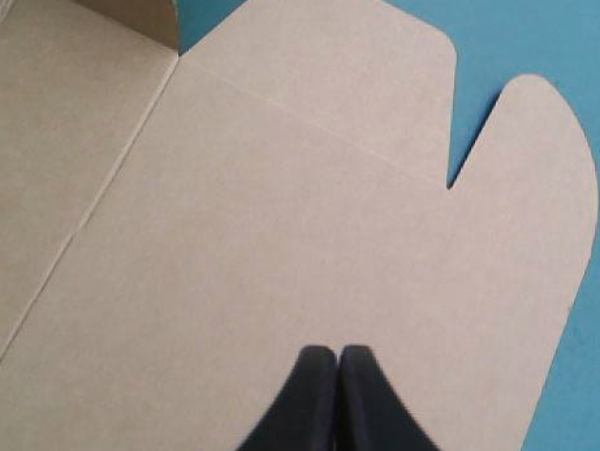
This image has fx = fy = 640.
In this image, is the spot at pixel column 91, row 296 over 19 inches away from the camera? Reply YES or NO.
NO.
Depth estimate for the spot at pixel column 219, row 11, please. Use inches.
16 inches.
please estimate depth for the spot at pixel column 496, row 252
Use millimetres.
390 millimetres.
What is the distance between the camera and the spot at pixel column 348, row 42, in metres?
0.40 metres.
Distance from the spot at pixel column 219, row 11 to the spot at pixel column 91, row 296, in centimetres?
18 centimetres.
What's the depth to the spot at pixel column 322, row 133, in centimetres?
39 centimetres.
